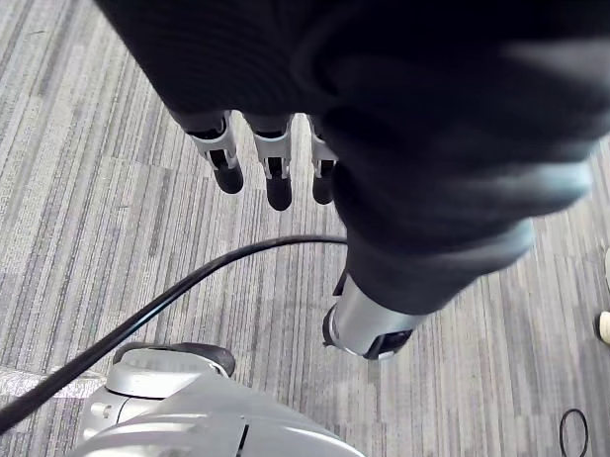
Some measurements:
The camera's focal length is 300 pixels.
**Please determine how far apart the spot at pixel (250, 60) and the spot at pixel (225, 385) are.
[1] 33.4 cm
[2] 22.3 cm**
1

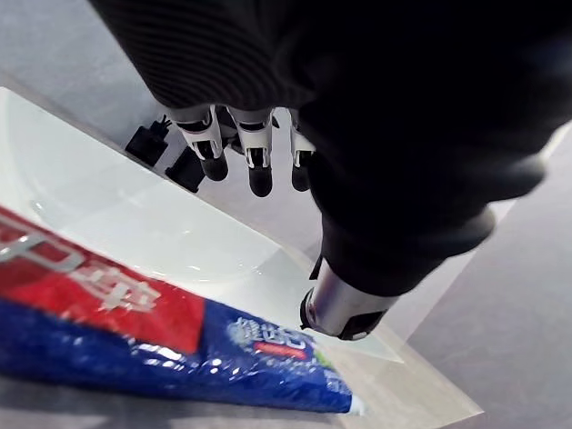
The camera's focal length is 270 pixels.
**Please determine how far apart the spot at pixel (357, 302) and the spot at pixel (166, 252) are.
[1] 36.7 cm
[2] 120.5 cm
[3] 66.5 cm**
1

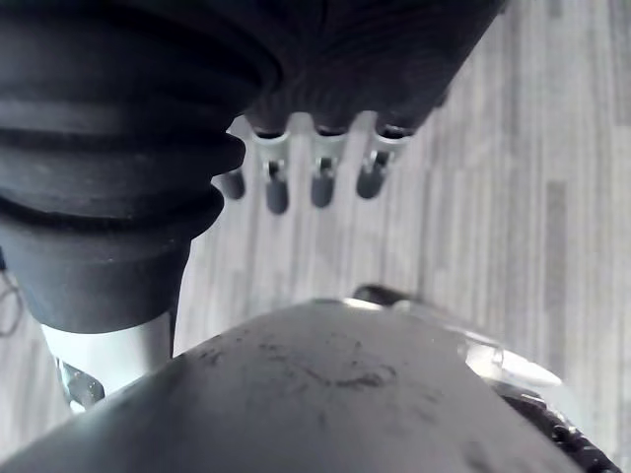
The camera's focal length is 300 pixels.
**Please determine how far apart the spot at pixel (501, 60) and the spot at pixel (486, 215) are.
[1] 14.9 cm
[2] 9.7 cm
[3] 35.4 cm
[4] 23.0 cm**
3

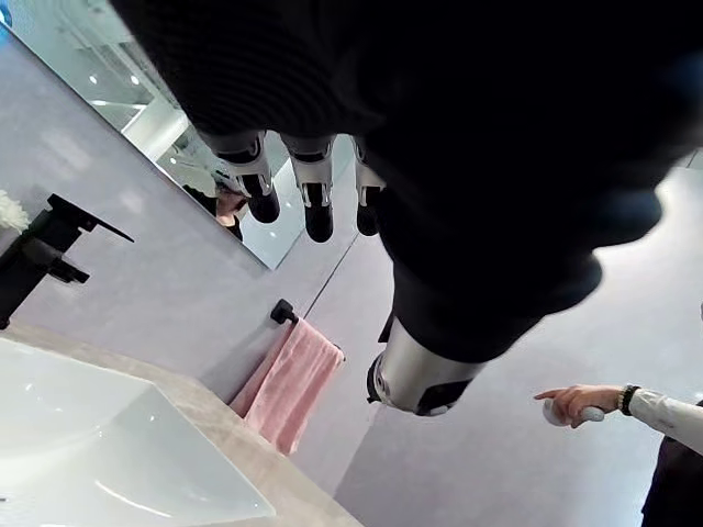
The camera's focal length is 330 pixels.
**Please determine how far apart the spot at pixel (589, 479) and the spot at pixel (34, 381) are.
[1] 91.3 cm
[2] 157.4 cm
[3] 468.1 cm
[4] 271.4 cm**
2

